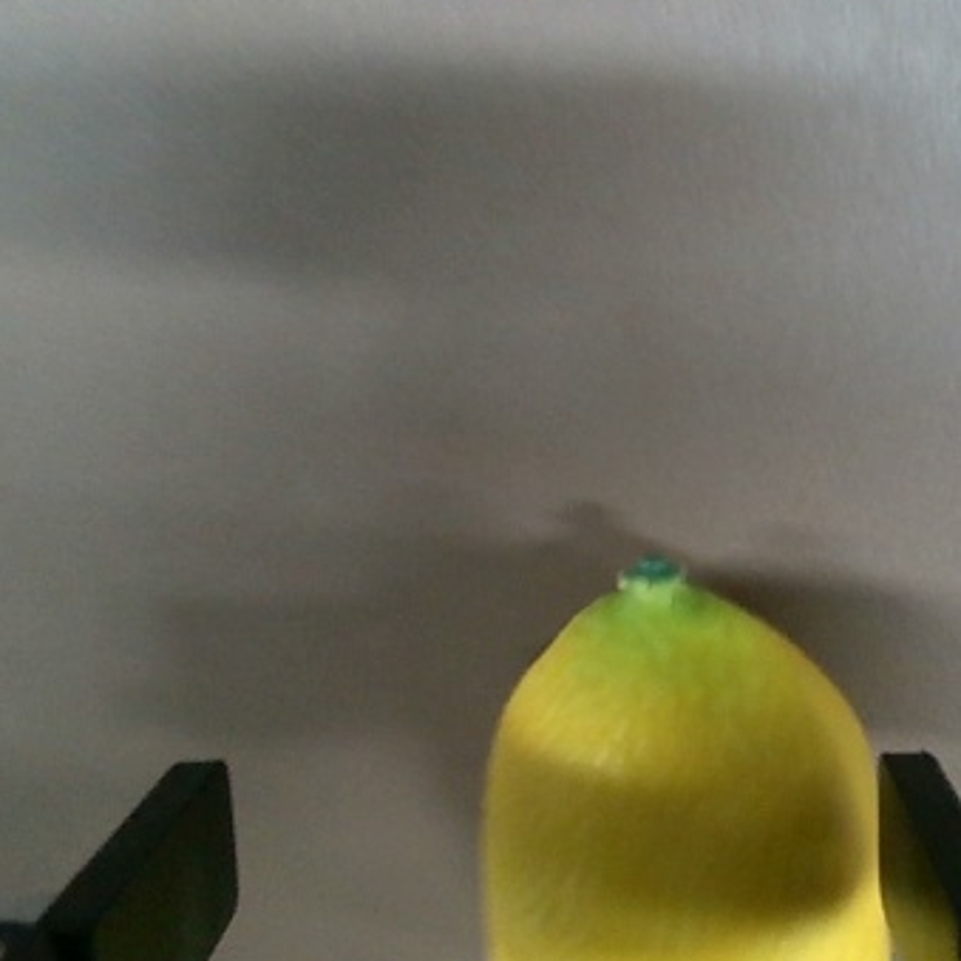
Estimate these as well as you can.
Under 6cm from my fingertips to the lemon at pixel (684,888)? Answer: yes
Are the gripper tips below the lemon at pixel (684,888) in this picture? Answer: no
